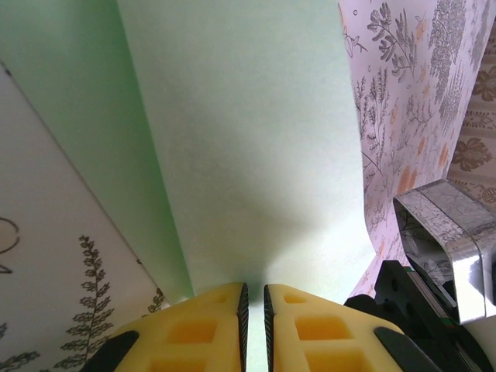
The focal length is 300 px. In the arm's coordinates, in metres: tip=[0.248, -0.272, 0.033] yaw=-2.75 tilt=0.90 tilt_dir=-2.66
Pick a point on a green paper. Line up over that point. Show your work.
Green paper: at (64, 50)
Where the gripper would land: (248, 292)
Gap right in the picture ≈ -0.033 m
Gap up in the picture ≈ 0.070 m
Picture right, in the arm's axes = (cos(yaw), sin(yaw)) = (cos(-2.75), sin(-2.75)) = (-0.924, -0.382)
Picture up, in the arm's axes = (-sin(yaw), cos(yaw)) = (0.382, -0.924)
Move = gap right × picture right + gap up × picture up = -0.033 × (-0.924, -0.382) + 0.070 × (0.382, -0.924) = (0.057, -0.052) m
Target = tip + move = (0.248, -0.272) + (0.057, -0.052) = (0.305, -0.324) m
Distance to move = √(0.057² + (-0.052)²) = 0.077 m
Lined up already (within 0.02 m)? 0.077 ≥ 0.02, so no
